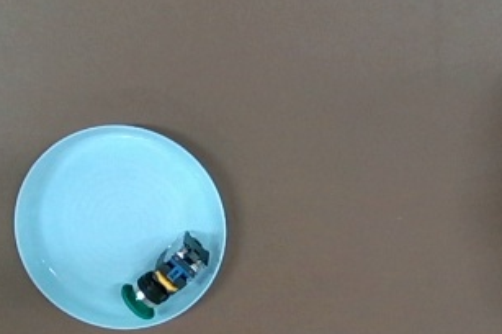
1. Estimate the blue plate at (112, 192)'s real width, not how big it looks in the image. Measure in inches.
roughly 7.2 in
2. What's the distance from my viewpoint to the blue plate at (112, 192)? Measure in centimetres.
roughly 56.0 cm
